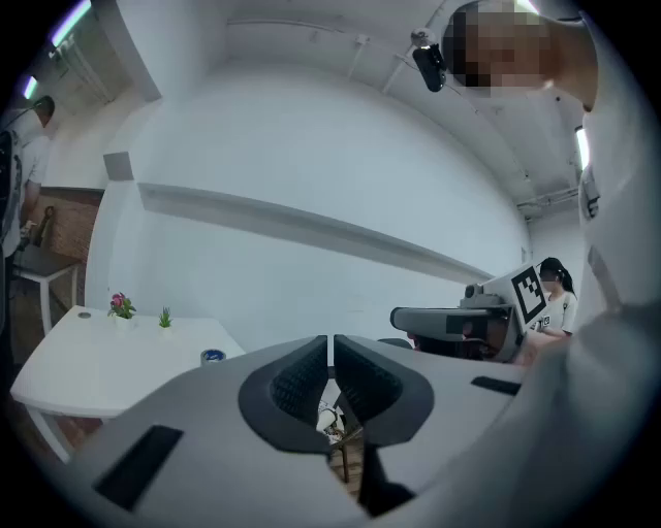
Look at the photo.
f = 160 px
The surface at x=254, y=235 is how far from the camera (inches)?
Around 35.3 in
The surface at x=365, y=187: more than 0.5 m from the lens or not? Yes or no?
Yes
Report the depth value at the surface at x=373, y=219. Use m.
Around 0.912 m
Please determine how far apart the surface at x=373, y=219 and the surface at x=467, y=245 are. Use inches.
Around 39.9 in
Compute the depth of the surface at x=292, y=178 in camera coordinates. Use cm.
Around 80.9 cm
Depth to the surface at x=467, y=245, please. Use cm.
Around 114.2 cm
